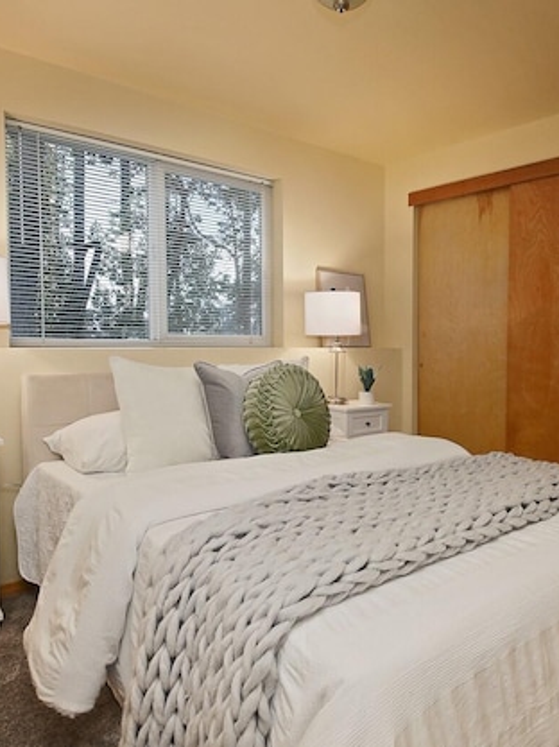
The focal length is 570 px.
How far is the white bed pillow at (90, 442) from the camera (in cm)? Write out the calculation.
Edges: (44, 442), (125, 442)
Physical size ≈ 32.1 cm
Size in pixels = 125 - 44 = 81 px
Distance from the camera = focal length × physical size / size in pixels = 570 × 32.1 / 81 = 225.9 cm
